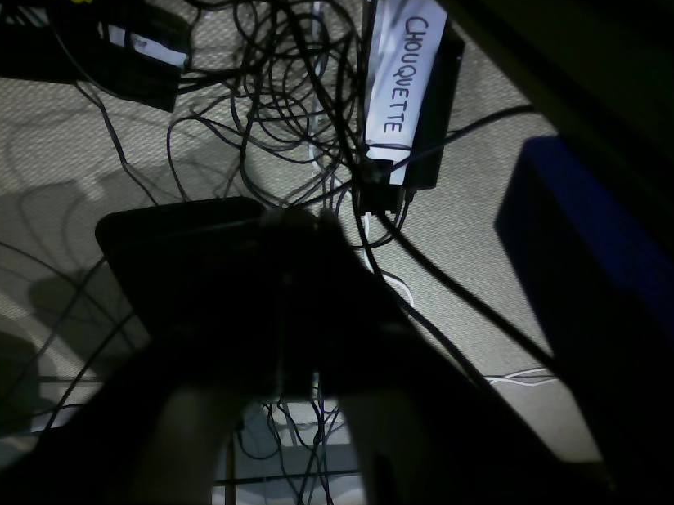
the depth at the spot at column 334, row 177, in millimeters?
Maybe 934 mm.

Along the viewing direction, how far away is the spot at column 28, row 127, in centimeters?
79.7 cm or so.

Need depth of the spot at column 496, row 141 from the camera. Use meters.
0.965 m, roughly.

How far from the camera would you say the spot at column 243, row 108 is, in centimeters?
Roughly 83.2 cm.

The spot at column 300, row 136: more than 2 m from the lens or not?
no

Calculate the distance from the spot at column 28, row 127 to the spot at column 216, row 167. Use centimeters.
My estimate is 35.5 cm.

